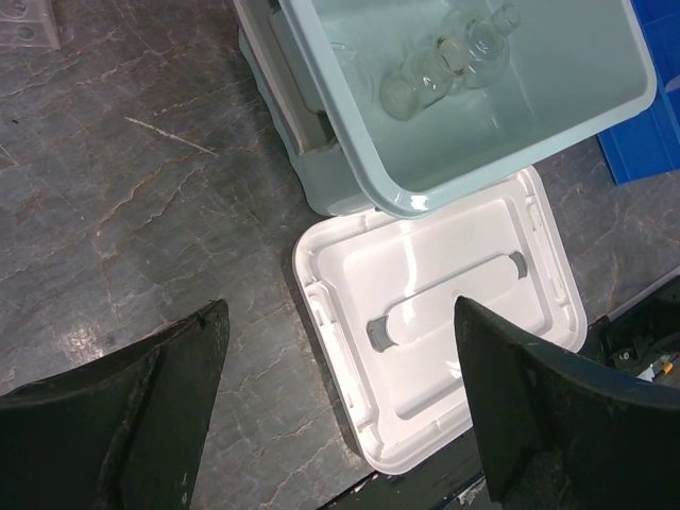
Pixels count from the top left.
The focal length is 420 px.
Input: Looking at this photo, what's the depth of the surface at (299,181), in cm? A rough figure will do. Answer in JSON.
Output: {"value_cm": 35}
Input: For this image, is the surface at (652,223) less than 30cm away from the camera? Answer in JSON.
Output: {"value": false}
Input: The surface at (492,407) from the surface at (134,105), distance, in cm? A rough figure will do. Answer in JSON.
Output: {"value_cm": 31}
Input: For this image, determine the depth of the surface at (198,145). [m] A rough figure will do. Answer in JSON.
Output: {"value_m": 0.32}
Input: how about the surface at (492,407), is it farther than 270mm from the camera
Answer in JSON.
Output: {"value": false}
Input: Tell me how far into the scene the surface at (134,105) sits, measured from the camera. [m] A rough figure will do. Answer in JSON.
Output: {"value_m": 0.30}
